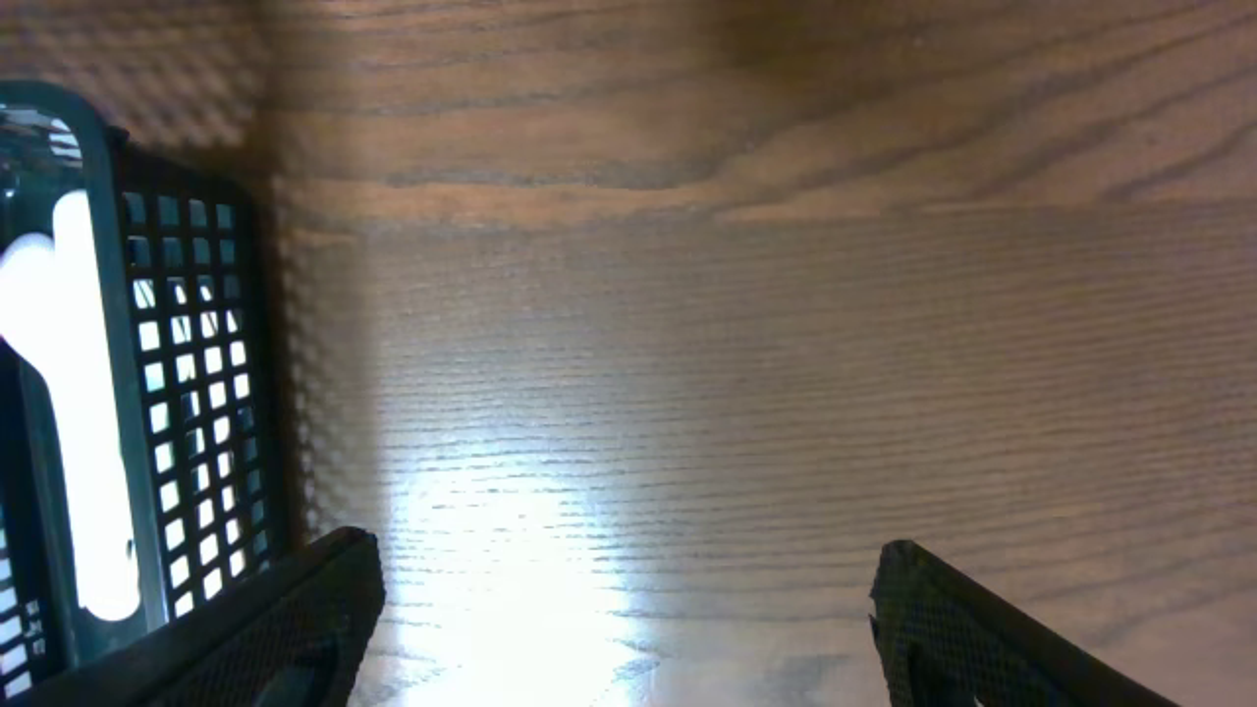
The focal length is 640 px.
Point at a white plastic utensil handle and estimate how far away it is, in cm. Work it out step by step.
Location: (50, 281)
Edge pixels: (39, 234), (91, 611)
Span in the image = √((91 - 39)² + (611 - 234)²) = 381 px
Real span ≈ 15.5 cm
Distance from the camera = focal length × real span / span in the image = 640 × 15.5 / 381 = 26.0 cm
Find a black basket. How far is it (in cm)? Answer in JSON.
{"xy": [171, 217], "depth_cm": 19.3}
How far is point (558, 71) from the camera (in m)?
0.233
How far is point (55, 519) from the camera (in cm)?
25.8
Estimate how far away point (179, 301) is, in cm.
19.6
